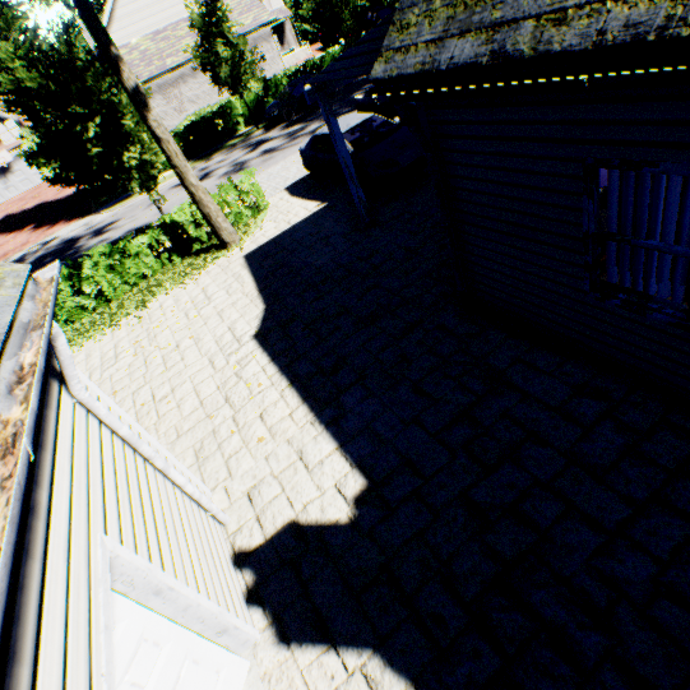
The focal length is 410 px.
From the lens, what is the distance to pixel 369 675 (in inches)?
145

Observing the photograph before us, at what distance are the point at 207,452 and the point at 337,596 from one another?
303 cm

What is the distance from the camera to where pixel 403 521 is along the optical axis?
4.49 meters

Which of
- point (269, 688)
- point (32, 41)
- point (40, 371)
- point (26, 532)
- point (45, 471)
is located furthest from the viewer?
point (32, 41)

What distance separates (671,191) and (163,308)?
34.4ft

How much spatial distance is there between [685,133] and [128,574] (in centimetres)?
505

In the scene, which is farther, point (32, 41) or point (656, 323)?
point (32, 41)

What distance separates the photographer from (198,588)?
3667 millimetres

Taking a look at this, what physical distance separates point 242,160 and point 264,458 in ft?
62.1

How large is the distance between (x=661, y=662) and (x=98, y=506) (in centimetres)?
422

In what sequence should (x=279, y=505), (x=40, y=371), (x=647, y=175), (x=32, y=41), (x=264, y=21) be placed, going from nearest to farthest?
(x=40, y=371)
(x=647, y=175)
(x=279, y=505)
(x=32, y=41)
(x=264, y=21)

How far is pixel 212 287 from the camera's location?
34.5ft

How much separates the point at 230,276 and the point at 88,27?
646 centimetres

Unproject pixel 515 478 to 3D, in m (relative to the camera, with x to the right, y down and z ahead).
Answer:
(1.78, 1.38, 4.38)

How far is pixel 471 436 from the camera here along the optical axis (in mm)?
4899

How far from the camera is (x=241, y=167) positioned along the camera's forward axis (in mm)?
19290

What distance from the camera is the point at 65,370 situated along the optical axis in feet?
11.5

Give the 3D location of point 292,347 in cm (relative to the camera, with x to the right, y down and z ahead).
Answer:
(-95, 2, 741)

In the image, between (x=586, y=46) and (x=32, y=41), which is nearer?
(x=586, y=46)

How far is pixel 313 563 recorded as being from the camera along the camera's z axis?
4.53m

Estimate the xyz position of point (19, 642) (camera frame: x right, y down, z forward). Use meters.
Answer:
(-1.41, 1.28, 1.84)

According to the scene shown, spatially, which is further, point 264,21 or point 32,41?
point 264,21

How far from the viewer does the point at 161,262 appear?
43.7ft
